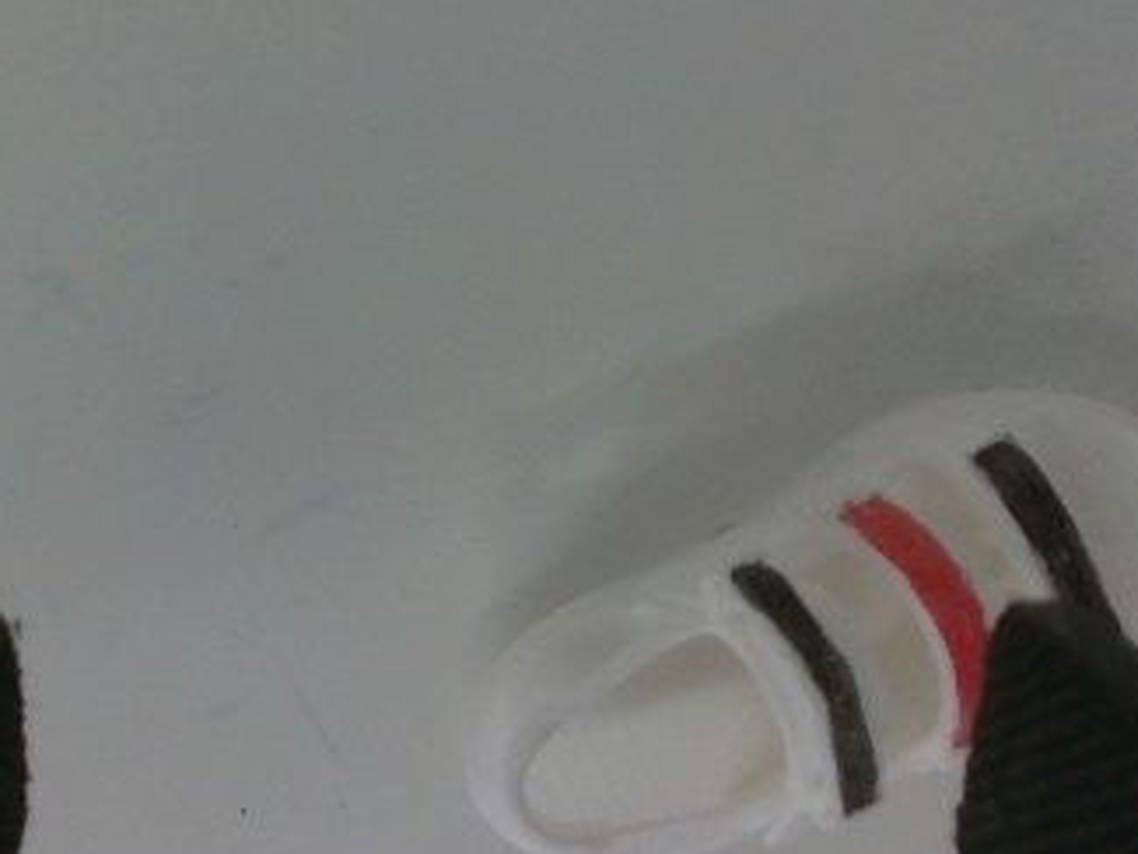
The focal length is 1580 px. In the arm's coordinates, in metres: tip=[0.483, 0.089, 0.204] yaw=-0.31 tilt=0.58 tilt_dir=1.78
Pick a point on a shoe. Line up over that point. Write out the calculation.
Shoe: at (863, 642)
Spot straight below the gripper: (725, 607)
Gap right in the picture ≈ 0.020 m
Gap up in the picture ≈ -0.005 m
Picture right, in the arm's axes = (cos(yaw), sin(yaw)) = (cos(-0.31), sin(-0.31)) = (0.952, -0.305)
Picture up, in the arm's axes = (-sin(yaw), cos(yaw)) = (0.305, 0.952)
Move = gap right × picture right + gap up × picture up = 0.020 × (0.952, -0.305) + (-0.005) × (0.305, 0.952) = (0.018, -0.011) m
New position = tip + move = (0.483, 0.089) + (0.018, -0.011) = (0.501, 0.078) m
Length of the move = √(0.018² + (-0.011)²) = 0.021 m
Lined up already (within 0.02 m)? 0.021 ≥ 0.02, so no
